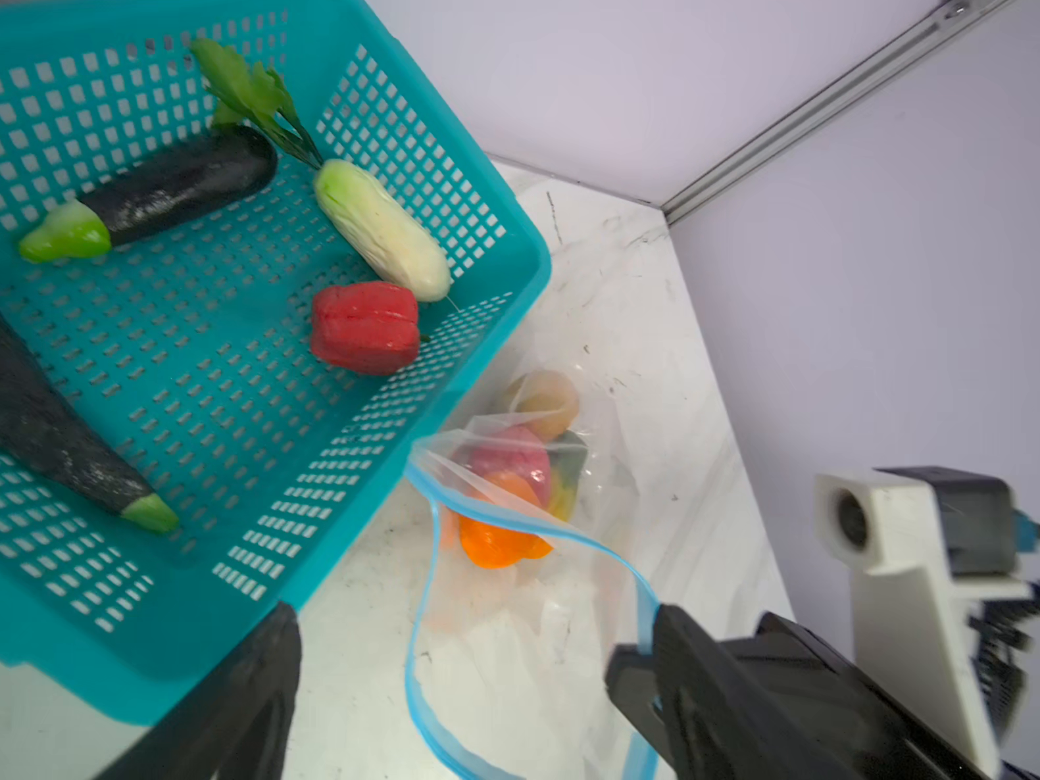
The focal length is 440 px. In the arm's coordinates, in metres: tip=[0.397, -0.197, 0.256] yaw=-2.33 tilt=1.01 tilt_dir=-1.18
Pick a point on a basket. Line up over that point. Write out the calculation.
Basket: pixel (18, 101)
Going straight down, the gripper lands at: (270, 609)
Error right in the picture ≈ -0.163 m
Error up in the picture ≈ 0.208 m
Picture right, in the arm's axes = (cos(yaw), sin(yaw)) = (cos(-2.33), sin(-2.33)) = (-0.688, -0.725)
Picture up, in the arm's axes = (-sin(yaw), cos(yaw)) = (0.725, -0.688)
Move = error right * picture right + error up * picture up = -0.163 * (-0.688, -0.725) + 0.208 * (0.725, -0.688) = (0.263, -0.025) m
New position = tip + move = (0.397, -0.197) + (0.263, -0.025) = (0.660, -0.222) m
Length of the move = sqrt(0.263^2 + (-0.025)^2) = 0.264 m
Lined up already (within 0.02 m)? 0.264 >= 0.02, so no
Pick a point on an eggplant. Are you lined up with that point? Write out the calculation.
Eggplant: pixel (220, 164)
Going straight down, the gripper lands at: (270, 609)
Error right in the picture ≈ -0.084 m
Error up in the picture ≈ 0.251 m
Picture right, in the arm's axes = (cos(yaw), sin(yaw)) = (cos(-2.33), sin(-2.33)) = (-0.688, -0.725)
Picture up, in the arm's axes = (-sin(yaw), cos(yaw)) = (0.725, -0.688)
Move = error right * picture right + error up * picture up = -0.084 * (-0.688, -0.725) + 0.251 * (0.725, -0.688) = (0.240, -0.112) m
New position = tip + move = (0.397, -0.197) + (0.240, -0.112) = (0.637, -0.309) m
Length of the move = sqrt(0.240^2 + (-0.112)^2) = 0.265 m
Lined up (within 0.02 m)? 0.265 >= 0.02, so no
